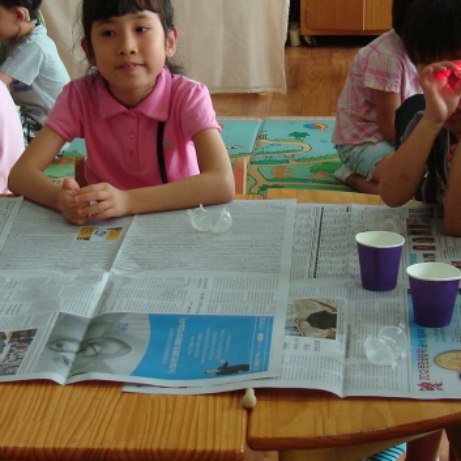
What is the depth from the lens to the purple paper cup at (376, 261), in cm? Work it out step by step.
Edges: (379, 230), (379, 291)
Physical size across the view ≈ 8.1 cm
Size in the image = 291 - 230 = 61 px
Focal length ≈ 1150 px
Depth = focal length · physical size / size in the image = 1150 · 8.1 / 61 = 152.7 cm
